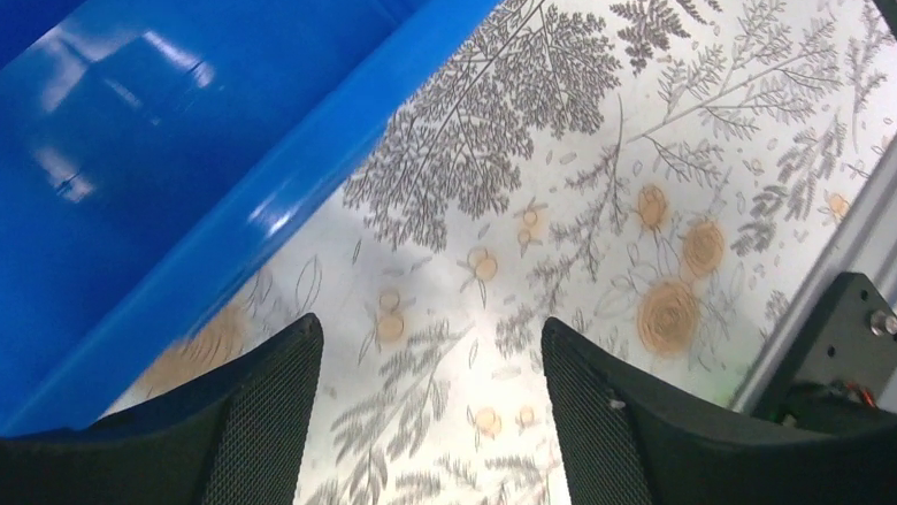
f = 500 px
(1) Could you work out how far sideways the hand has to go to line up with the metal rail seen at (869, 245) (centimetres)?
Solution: The side-to-side move that centers the gripper on the metal rail seen at (869, 245) is 26.1 centimetres right.
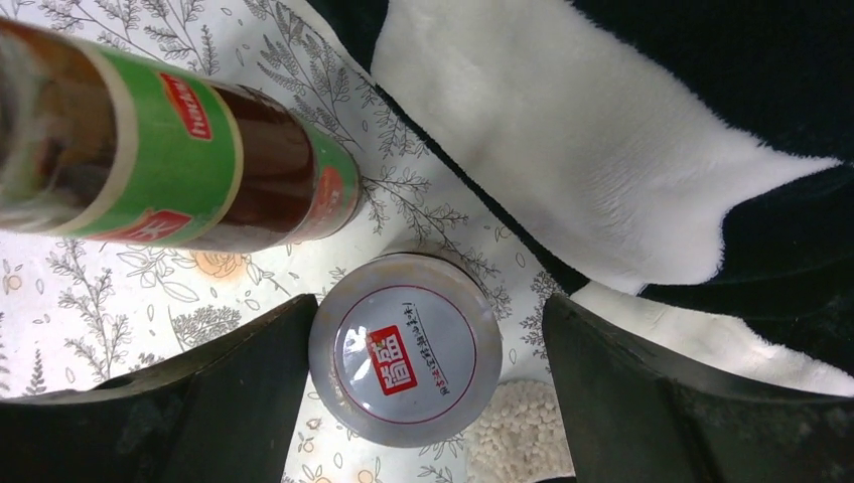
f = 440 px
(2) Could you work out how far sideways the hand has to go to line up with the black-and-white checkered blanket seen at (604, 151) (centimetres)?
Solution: The side-to-side move that centers the gripper on the black-and-white checkered blanket seen at (604, 151) is 4.4 centimetres right.
